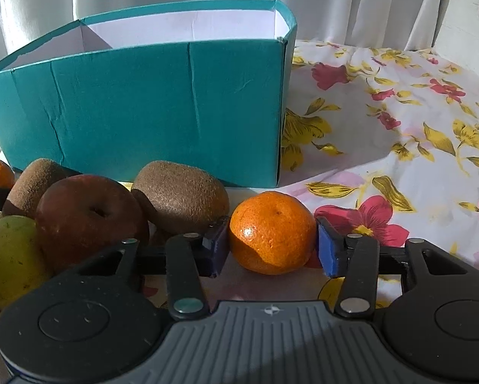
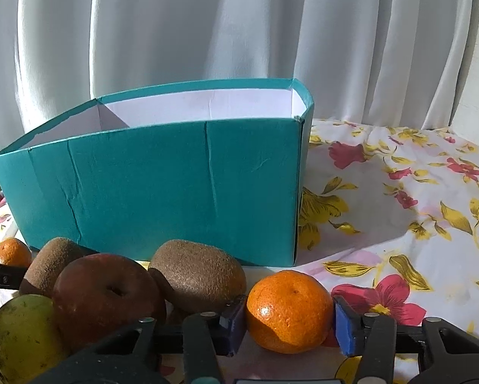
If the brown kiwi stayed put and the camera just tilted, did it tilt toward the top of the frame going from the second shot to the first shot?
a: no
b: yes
a
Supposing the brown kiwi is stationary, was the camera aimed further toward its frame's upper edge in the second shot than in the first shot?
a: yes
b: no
a
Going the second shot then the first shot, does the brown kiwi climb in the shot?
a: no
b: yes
b
